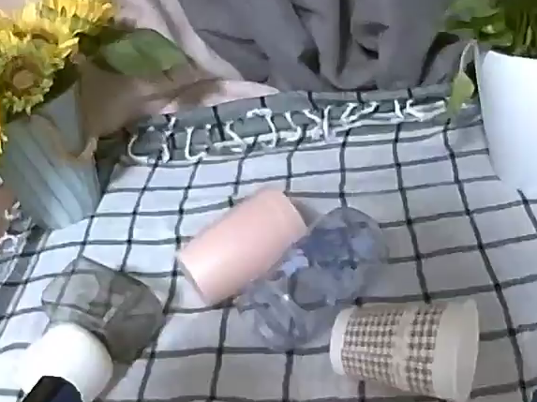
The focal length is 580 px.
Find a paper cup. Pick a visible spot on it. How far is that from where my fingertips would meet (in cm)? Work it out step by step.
Where the fingertips would meet: at (310, 377), depth ≈ 12.9 cm
Paper cup: at (409, 346), depth ≈ 36.5 cm
Ahead = object depth - fingertip depth = 36.5 - 12.9 = 23.6 cm
Right of the fingertips ≈ 6.6 cm
Down from the fingertips ≈ 4.6 cm
Total distance = √(ahead² + right² + down²) = √(23.6² + 6.6² + 4.6²) = 24.9 cm
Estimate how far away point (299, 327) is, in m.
0.42
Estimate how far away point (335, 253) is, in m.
0.44
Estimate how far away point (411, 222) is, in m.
0.56
